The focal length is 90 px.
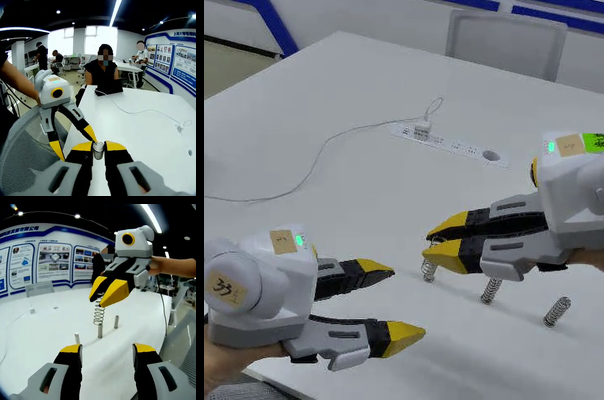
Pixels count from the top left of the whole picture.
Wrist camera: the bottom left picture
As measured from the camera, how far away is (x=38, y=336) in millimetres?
258

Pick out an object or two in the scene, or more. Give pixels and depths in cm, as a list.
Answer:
- pins [116,321]: 34.0 cm

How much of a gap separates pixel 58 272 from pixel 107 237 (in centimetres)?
219.8

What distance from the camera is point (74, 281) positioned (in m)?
2.355

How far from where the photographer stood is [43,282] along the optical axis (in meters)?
0.991

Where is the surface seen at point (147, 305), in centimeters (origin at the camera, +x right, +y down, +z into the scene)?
(41.9, 3.1, 64.1)

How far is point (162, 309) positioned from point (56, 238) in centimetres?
256.3

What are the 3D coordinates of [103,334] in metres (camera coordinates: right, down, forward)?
(0.021, 0.124, 0.309)

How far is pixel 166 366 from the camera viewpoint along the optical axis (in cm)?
3.9

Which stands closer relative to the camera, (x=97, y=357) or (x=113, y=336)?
(x=97, y=357)

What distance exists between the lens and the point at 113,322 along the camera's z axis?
15.58 inches

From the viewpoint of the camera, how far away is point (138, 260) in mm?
141

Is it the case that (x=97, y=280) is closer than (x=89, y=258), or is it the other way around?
(x=97, y=280)

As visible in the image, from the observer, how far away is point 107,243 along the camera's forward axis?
8.733ft

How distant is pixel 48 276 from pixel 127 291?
2223 mm

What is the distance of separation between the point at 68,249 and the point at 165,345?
8.392 ft

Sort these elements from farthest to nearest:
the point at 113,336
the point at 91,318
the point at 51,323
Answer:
the point at 91,318
the point at 51,323
the point at 113,336

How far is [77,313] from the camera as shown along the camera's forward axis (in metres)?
0.477
